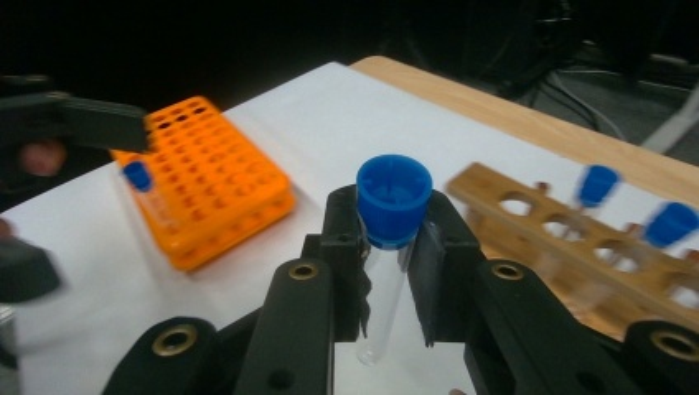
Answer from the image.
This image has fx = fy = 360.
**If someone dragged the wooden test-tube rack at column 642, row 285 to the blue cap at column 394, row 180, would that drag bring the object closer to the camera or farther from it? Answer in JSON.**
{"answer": "closer"}

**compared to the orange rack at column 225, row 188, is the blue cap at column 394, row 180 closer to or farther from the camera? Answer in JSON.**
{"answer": "closer"}

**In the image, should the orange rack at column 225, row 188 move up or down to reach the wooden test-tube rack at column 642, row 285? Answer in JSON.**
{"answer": "down"}

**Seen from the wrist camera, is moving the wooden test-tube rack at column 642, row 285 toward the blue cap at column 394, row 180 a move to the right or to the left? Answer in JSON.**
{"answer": "left"}

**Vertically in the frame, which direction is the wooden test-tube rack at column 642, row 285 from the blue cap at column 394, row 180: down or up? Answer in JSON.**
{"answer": "down"}

